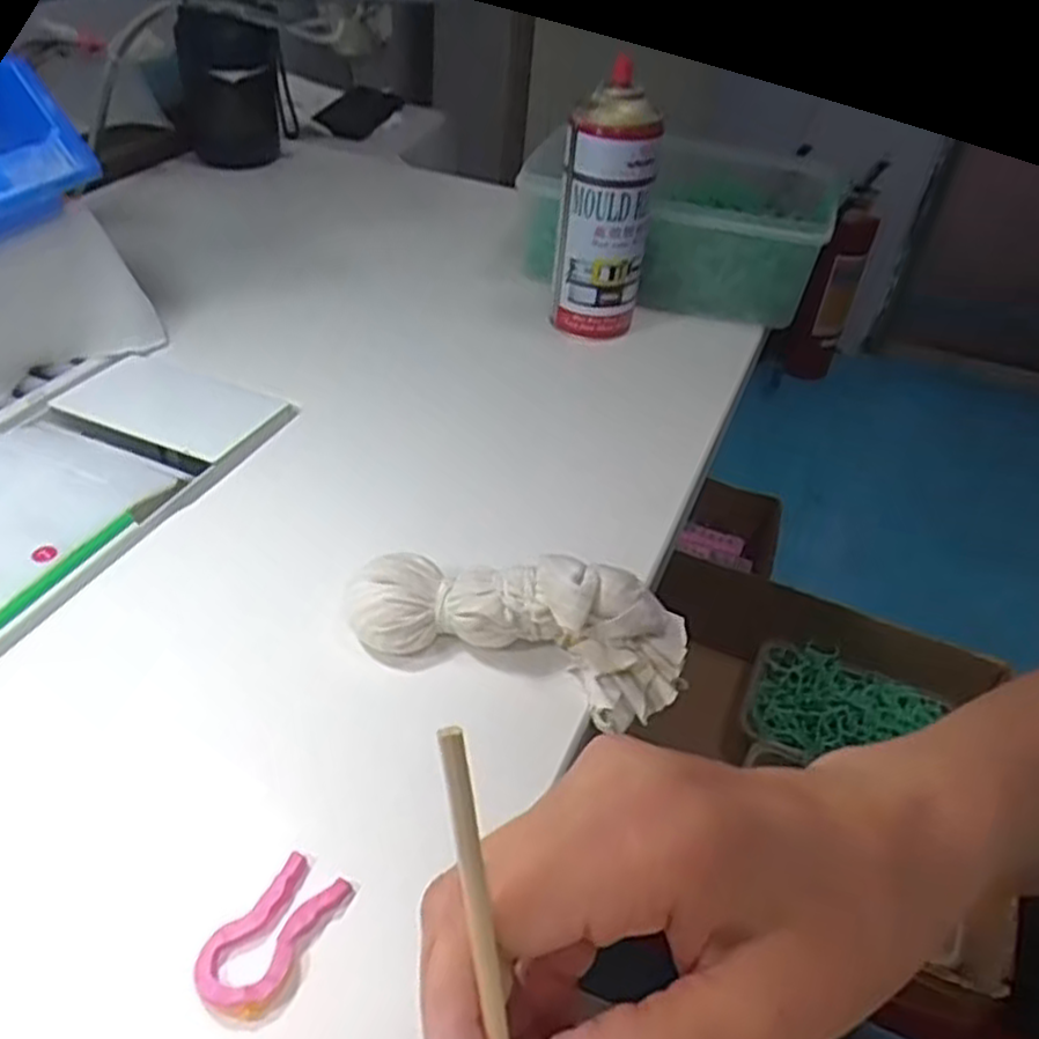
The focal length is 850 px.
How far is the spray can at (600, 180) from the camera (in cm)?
61.8
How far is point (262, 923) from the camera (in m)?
0.299
